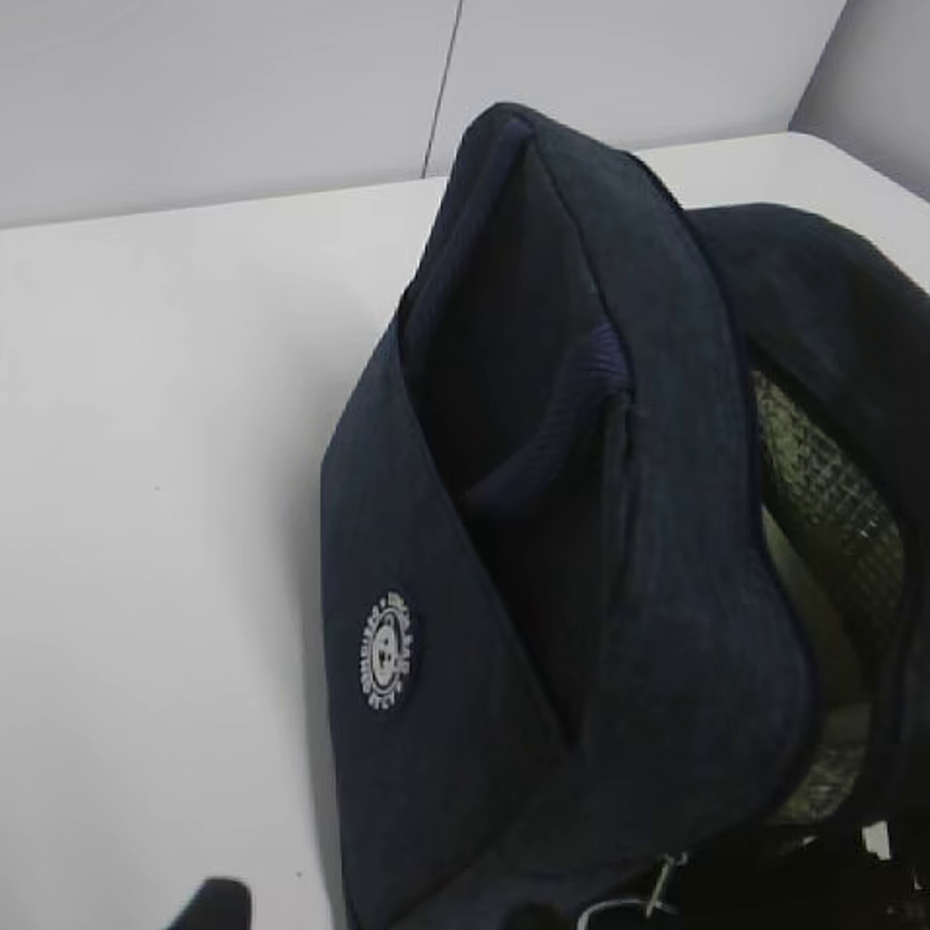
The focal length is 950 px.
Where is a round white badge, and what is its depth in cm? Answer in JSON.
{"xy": [387, 653], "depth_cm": 28.6}
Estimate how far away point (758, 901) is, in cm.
25.8
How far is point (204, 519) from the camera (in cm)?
39.2
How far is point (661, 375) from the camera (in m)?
0.22
